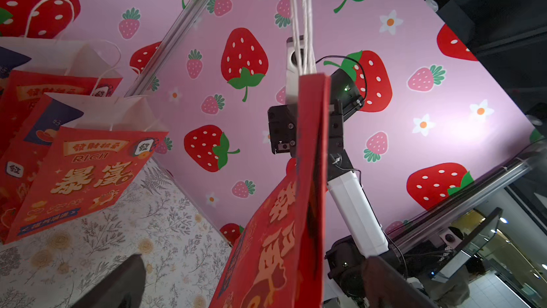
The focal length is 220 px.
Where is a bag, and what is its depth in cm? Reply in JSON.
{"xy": [85, 142], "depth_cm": 36.2}
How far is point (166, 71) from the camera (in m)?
0.810
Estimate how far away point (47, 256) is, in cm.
42.2
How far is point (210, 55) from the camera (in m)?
0.763
